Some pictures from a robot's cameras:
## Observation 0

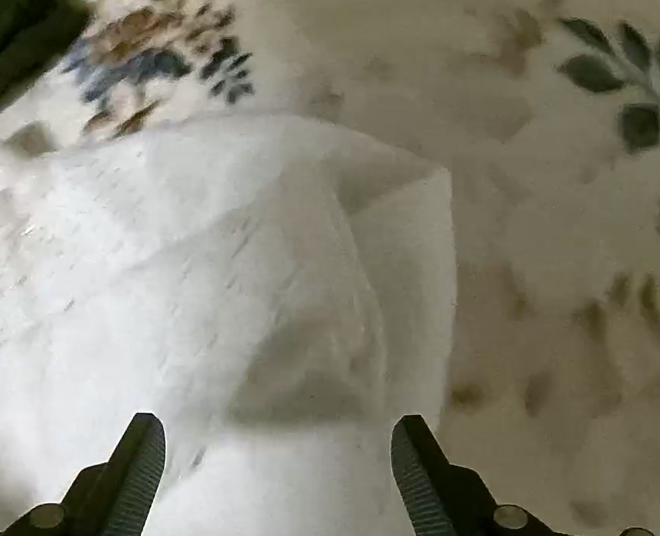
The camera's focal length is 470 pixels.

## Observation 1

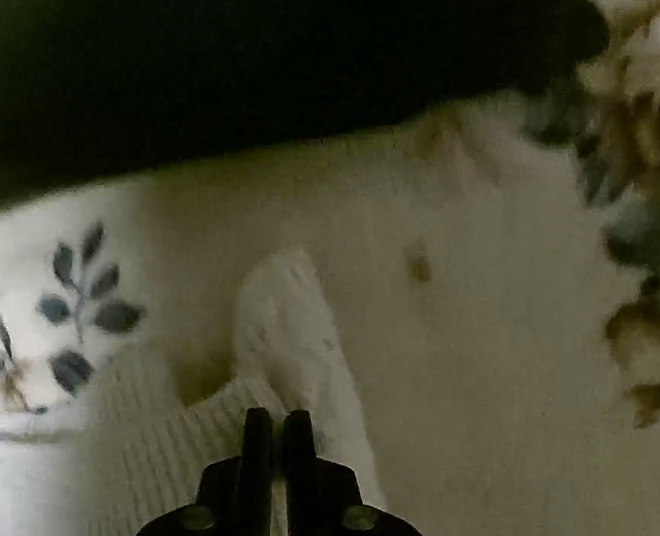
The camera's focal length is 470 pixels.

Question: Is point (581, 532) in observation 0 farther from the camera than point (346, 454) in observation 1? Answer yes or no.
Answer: yes

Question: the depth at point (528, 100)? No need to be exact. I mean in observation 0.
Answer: 18 cm

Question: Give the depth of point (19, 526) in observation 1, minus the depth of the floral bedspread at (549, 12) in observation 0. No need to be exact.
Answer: -5 cm

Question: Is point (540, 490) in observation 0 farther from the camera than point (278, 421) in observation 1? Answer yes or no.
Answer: yes

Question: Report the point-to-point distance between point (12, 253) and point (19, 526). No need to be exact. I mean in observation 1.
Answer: 13 cm

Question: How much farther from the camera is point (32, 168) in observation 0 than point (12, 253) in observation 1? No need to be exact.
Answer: 6 cm

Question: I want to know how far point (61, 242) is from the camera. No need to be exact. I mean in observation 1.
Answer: 18 cm

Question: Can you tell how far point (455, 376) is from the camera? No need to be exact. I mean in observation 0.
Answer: 18 cm

